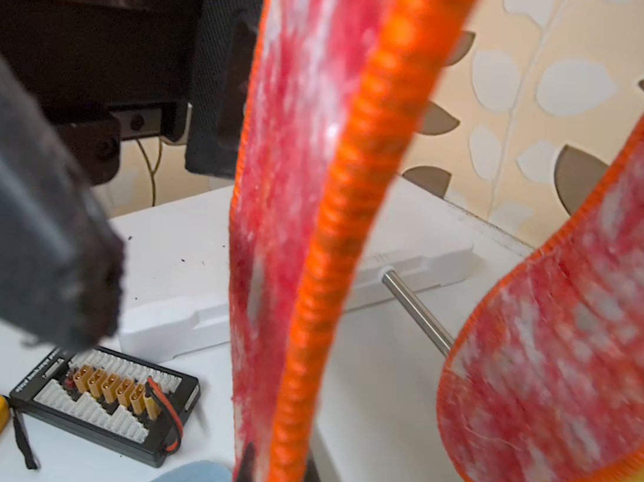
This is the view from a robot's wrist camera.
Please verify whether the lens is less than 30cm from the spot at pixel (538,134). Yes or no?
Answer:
No
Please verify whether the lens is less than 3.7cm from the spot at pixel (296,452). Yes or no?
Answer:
No
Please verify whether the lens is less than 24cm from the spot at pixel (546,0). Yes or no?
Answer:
No
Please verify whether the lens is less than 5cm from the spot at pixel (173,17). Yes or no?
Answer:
No
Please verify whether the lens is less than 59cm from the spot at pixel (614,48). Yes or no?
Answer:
Yes
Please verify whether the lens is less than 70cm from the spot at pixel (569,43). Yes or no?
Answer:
Yes
